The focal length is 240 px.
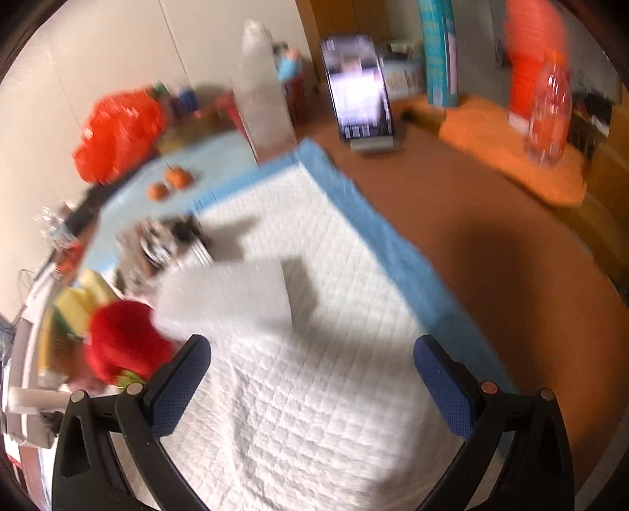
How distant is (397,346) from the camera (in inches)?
5.21

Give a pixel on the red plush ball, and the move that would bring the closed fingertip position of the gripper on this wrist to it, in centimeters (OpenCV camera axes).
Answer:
[122, 338], offset (-11.6, 0.7, -2.2)

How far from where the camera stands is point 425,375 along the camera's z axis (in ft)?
0.30

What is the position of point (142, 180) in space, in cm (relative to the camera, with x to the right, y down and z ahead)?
(-37.0, -18.5, 40.6)

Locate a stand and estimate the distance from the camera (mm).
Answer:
(373, 145), 266 mm

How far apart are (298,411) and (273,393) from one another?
1.9 centimetres

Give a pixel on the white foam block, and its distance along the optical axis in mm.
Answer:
[232, 299], 146 mm

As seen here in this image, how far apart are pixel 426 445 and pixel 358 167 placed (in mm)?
268

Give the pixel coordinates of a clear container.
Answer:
[263, 106]

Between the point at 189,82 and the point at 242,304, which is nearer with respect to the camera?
the point at 242,304

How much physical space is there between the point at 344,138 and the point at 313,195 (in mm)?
105

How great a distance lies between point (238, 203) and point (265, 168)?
0.06 m

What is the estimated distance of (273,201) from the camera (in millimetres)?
247

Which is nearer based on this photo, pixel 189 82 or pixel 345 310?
pixel 345 310

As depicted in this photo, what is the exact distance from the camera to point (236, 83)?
0.26m

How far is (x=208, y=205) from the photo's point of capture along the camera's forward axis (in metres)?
0.28

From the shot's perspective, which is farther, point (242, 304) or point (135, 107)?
point (135, 107)

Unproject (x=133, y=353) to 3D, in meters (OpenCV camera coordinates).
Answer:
(-0.110, 0.053, 0.111)

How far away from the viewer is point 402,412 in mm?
107

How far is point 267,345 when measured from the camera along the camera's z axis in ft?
0.49

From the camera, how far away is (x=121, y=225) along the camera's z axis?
0.34 meters

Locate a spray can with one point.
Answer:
(438,51)
